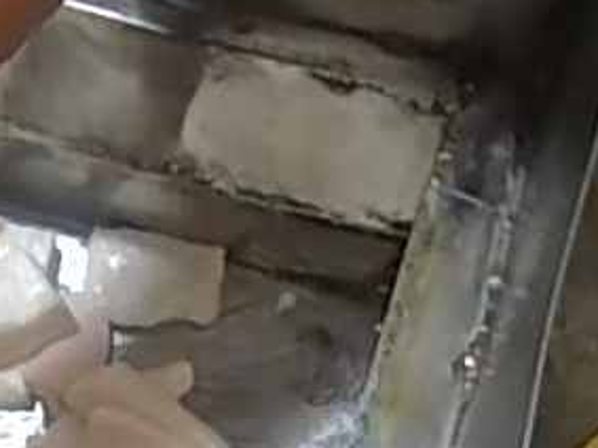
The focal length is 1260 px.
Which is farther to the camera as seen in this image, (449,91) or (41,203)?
(41,203)

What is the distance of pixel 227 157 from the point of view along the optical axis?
0.42 meters

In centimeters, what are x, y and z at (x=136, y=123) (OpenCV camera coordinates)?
(-5.5, -3.4, 42.3)

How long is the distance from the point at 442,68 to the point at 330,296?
90mm

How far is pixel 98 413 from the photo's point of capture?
404 millimetres

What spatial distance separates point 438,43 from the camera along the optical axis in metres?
0.42

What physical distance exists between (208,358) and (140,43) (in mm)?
111

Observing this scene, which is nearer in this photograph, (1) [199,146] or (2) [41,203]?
(1) [199,146]

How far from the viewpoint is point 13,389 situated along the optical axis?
1.407 feet

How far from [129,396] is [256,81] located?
0.11m

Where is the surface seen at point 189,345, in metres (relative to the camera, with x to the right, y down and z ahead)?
(-0.039, 0.043, 0.442)

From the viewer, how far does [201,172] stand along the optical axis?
42.4cm

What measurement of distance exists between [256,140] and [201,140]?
0.062 ft

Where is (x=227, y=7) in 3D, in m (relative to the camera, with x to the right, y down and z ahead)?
(-0.025, -0.075, 0.433)

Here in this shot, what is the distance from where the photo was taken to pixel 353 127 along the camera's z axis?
16.38 inches

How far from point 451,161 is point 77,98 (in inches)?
5.24

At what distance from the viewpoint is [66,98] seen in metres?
0.43

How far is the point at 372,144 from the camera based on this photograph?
0.41 metres

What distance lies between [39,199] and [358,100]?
0.13 meters

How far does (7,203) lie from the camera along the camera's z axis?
1.554 ft
